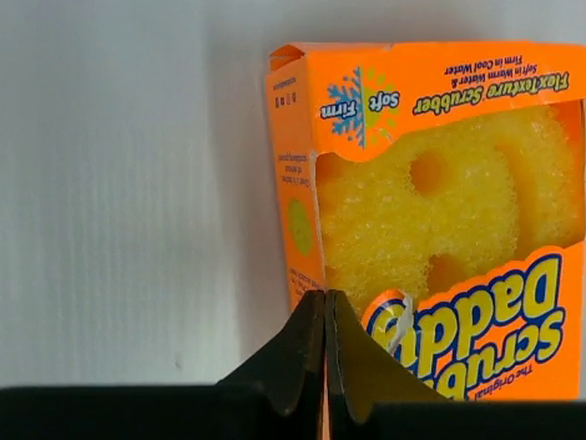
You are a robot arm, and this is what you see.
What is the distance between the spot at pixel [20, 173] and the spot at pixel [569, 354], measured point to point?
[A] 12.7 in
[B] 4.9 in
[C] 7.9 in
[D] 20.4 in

C

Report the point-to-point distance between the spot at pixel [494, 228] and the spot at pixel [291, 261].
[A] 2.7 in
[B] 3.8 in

A

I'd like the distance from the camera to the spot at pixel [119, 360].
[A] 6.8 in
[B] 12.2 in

A

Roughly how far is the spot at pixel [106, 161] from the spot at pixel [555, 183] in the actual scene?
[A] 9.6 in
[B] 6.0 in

B

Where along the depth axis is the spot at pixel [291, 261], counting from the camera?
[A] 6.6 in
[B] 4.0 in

A

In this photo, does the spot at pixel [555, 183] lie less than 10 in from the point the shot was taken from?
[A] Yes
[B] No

A

